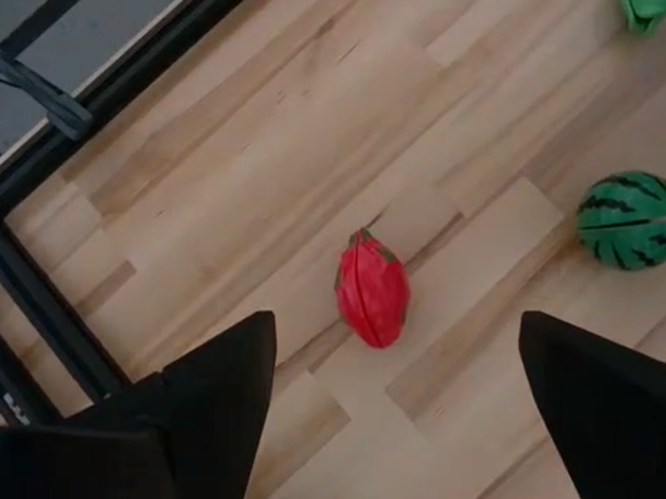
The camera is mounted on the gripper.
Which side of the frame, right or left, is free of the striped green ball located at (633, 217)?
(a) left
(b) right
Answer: a
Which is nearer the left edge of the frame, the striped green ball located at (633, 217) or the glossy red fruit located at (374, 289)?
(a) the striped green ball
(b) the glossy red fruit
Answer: b
